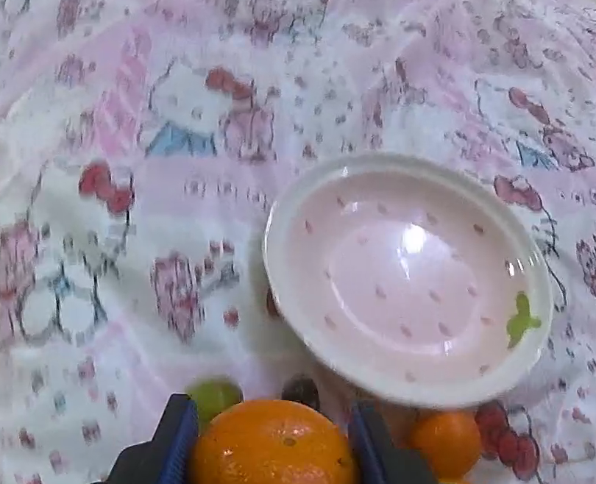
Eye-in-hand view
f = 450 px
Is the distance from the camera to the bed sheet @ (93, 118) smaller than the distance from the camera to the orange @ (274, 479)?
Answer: no
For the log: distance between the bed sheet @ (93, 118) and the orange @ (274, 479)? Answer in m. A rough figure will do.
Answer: 0.32 m
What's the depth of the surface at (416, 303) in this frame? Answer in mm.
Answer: 291 mm
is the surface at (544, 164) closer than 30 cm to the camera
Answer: no
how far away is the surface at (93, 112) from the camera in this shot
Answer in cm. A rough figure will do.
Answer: 32 cm
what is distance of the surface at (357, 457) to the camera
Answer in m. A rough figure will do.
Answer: 0.09 m
